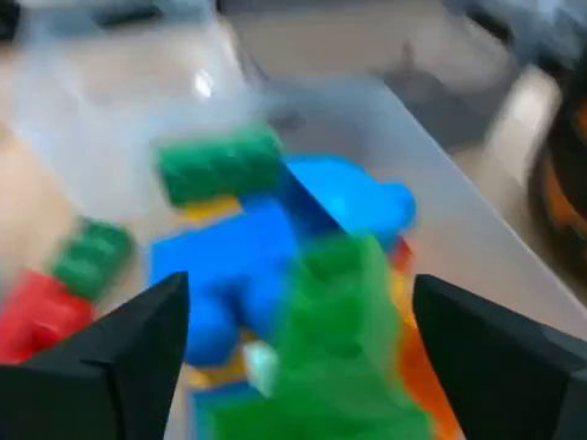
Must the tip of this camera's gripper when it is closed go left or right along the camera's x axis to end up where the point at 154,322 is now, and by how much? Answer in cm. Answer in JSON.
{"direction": "left", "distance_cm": 3.1}

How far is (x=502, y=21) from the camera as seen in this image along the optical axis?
0.975ft

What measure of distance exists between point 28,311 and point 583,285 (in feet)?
0.933

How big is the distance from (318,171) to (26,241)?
195 millimetres

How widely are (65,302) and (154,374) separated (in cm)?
13.7

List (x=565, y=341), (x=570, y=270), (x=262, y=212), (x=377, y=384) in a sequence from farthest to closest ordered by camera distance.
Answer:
1. (x=570, y=270)
2. (x=262, y=212)
3. (x=377, y=384)
4. (x=565, y=341)

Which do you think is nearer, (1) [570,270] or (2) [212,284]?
(2) [212,284]

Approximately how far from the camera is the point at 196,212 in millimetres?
203

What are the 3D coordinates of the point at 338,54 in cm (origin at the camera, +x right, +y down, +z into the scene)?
(4.0, -14.9, 36.1)

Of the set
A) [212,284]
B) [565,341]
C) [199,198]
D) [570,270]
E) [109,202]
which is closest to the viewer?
[565,341]

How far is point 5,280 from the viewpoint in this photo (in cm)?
22.3

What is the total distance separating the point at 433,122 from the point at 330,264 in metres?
0.184

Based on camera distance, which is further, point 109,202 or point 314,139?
point 109,202

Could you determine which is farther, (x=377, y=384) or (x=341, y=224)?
(x=341, y=224)

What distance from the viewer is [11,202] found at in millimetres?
267

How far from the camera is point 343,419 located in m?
0.104

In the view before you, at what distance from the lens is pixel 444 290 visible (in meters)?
0.095

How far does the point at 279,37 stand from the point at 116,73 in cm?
16.7

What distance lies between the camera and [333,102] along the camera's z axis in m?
0.219

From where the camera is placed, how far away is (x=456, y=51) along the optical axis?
335mm

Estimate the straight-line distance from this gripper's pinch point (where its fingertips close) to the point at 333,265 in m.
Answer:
0.026

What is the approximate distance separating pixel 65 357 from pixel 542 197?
232mm

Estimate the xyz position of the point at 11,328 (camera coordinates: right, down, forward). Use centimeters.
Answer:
(-12.9, 4.9, 17.1)

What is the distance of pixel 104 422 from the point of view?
59 mm

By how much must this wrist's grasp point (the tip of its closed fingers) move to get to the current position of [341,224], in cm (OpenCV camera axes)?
(1.5, -1.8, 4.6)

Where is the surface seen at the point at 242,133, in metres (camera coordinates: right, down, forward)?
(-0.026, -0.044, 0.202)

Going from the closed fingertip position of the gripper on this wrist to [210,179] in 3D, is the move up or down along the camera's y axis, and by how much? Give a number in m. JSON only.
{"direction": "up", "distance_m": 0.040}
